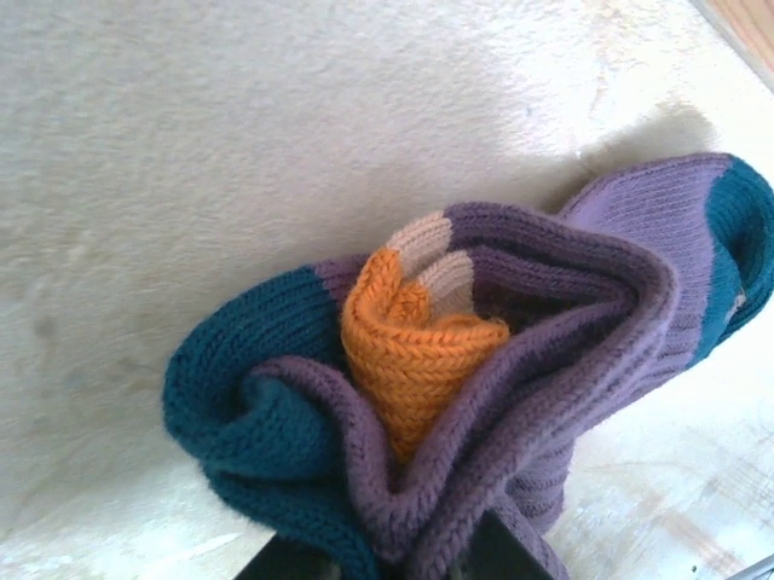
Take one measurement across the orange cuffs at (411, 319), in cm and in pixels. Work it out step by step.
Actual size ≈ 2.8 cm
Edges: (374, 252), (454, 396)
Size in the image = √((454 - 374)² + (396 - 252)²) = 165 px
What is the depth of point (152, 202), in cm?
6.9
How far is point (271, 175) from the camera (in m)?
0.076
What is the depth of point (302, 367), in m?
0.075
